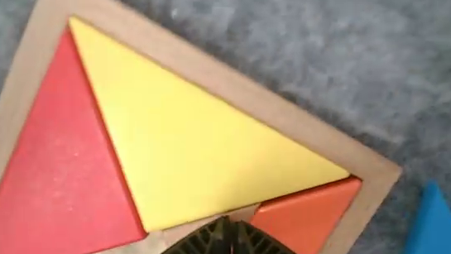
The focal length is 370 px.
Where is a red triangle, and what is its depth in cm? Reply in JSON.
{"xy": [64, 206], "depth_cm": 12.2}
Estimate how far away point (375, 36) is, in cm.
11.8
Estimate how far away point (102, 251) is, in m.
0.133
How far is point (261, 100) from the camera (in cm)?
11.4
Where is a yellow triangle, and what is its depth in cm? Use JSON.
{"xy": [198, 160], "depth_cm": 11.8}
